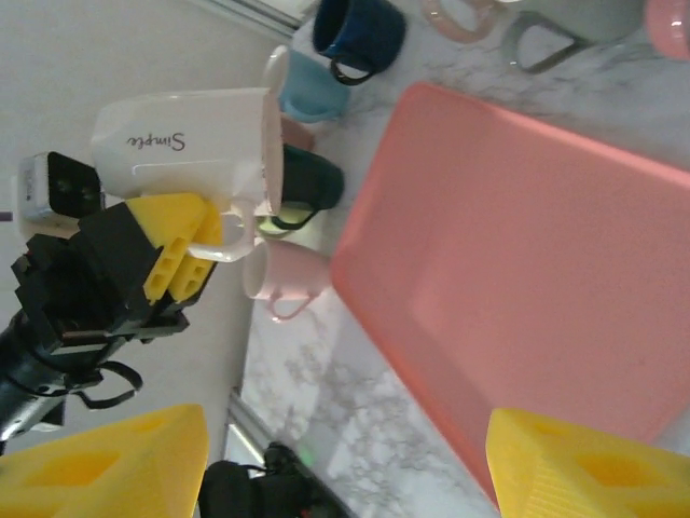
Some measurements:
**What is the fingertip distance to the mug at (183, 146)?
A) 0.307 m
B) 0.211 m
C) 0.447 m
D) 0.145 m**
B

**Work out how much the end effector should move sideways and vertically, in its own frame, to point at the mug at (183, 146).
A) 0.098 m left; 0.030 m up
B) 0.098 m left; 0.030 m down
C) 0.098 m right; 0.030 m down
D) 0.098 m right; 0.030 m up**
A

